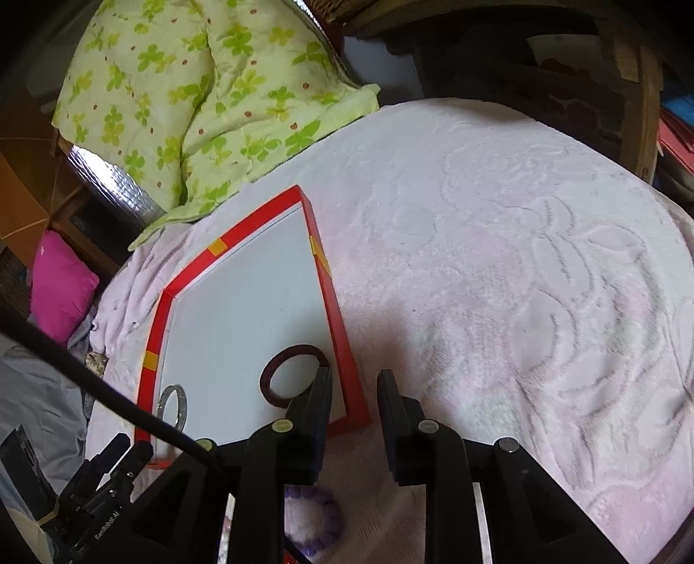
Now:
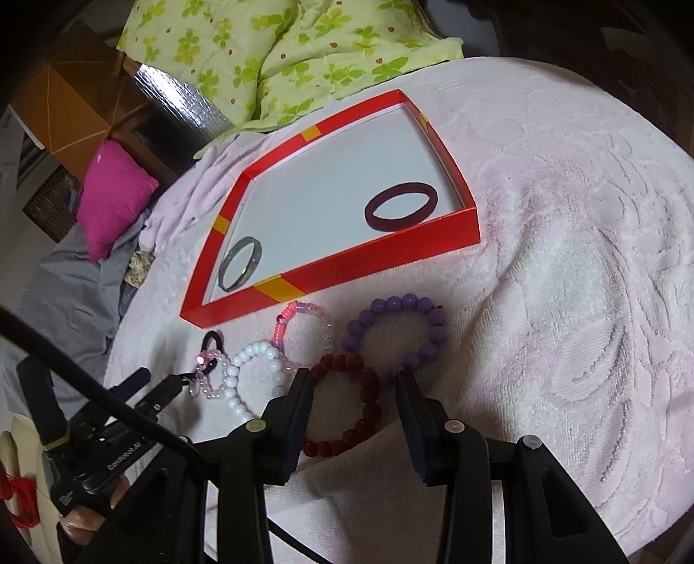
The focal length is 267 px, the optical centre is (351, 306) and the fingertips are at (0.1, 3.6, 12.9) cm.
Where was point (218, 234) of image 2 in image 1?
[149, 372]
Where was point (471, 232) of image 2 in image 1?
[359, 415]
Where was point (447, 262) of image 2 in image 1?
[339, 450]
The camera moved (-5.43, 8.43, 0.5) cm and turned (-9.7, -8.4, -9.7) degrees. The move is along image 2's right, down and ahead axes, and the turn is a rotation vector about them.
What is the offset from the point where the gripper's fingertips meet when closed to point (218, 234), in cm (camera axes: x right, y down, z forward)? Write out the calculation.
Match in image 1: (149, 372)
Lens distortion: too large to triangulate
Depth by eye ≈ 29.5 cm
Right of the camera ≈ -16.7 cm
Down from the camera ≈ -8.9 cm
Offset = (right, down, depth) − fingertips = (-16.7, -8.9, 29.5) − (0.1, 3.6, 12.9) = (-16.8, -12.5, 16.6) cm
Is that point where the fingertips would close? no
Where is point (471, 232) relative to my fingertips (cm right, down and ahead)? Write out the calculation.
Match in image 1: (359, 415)
Lens distortion: too large to triangulate
Depth by eye ≈ 13.9 cm
Right of the camera ≈ 6.9 cm
Down from the camera ≈ -4.3 cm
Offset = (right, down, depth) − fingertips = (6.9, -4.3, 13.9) − (0.1, 3.6, 12.9) = (6.8, -7.9, 1.0) cm
Is that point where the fingertips would close? no
